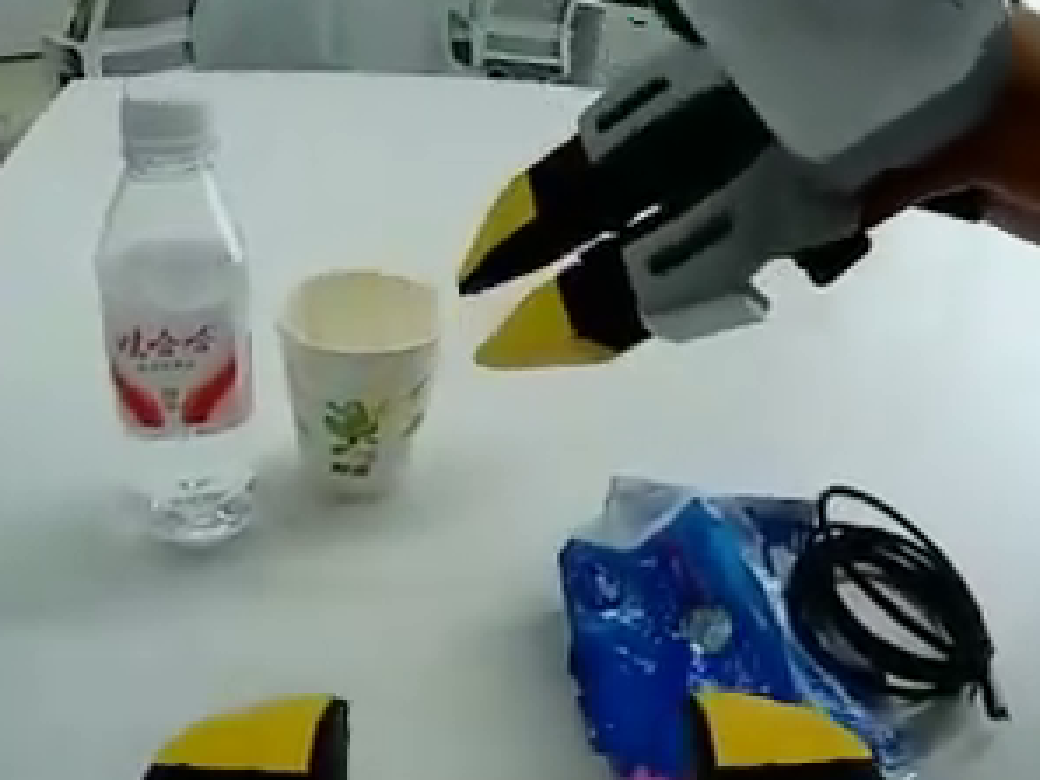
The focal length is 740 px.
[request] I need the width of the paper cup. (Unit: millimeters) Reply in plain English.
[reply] Around 56 millimetres, I'd say.
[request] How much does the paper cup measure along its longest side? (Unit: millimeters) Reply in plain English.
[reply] I'd say 96 millimetres.
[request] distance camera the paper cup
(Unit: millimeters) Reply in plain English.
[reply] The paper cup sits about 273 millimetres away.
